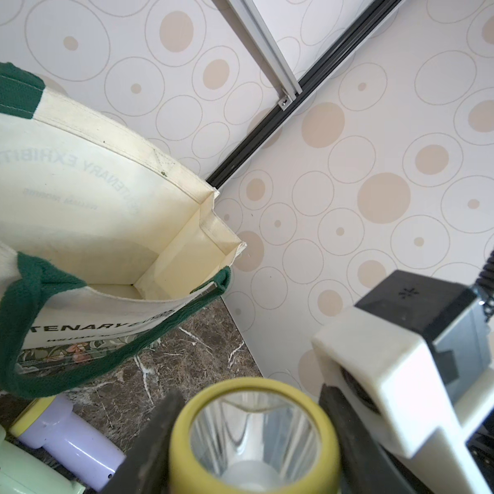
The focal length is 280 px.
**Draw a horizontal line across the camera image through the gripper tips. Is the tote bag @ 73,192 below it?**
no

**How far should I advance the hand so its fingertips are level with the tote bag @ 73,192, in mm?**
263 millimetres

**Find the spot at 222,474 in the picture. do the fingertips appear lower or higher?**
higher

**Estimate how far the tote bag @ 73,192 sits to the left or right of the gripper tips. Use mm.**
212 millimetres left

